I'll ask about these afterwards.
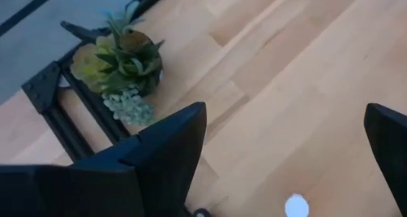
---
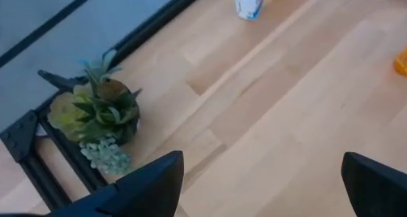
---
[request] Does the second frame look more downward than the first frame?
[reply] No
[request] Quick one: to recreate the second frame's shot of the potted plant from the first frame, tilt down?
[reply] No
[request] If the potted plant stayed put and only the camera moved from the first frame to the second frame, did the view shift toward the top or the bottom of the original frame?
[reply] The top
